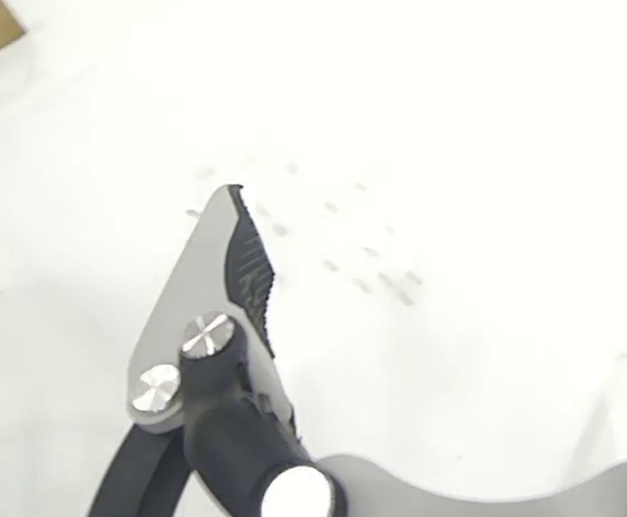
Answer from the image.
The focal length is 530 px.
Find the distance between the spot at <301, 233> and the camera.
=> 0.256 metres or so.
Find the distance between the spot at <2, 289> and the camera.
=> 0.269 metres or so.
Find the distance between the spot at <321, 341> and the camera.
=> 0.235 metres or so.
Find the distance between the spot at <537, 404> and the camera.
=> 0.210 metres or so.
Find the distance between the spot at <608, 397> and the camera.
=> 0.205 metres or so.
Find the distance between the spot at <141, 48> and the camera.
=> 0.319 metres or so.
